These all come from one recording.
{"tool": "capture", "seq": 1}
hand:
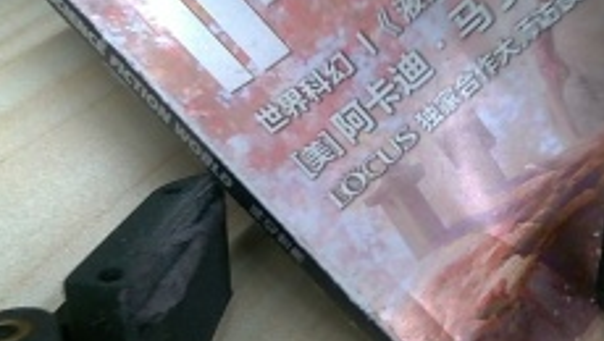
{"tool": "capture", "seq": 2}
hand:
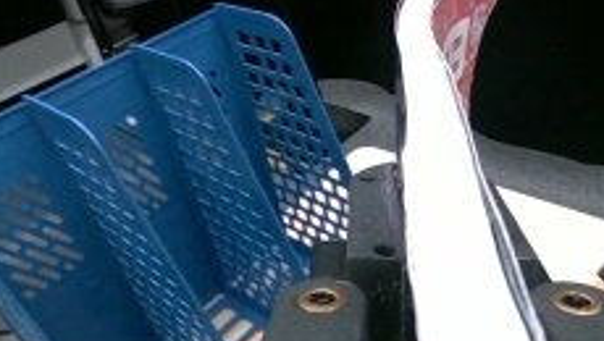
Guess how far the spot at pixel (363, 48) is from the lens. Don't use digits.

seventy-three inches

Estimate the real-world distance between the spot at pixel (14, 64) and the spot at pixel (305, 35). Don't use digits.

thirty-seven inches

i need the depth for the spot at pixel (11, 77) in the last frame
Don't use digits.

seventy-seven inches

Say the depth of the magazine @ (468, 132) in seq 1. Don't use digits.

four inches

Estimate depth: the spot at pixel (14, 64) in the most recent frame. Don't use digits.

seventy-six inches

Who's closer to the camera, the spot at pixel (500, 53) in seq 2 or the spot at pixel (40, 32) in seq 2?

the spot at pixel (500, 53) in seq 2

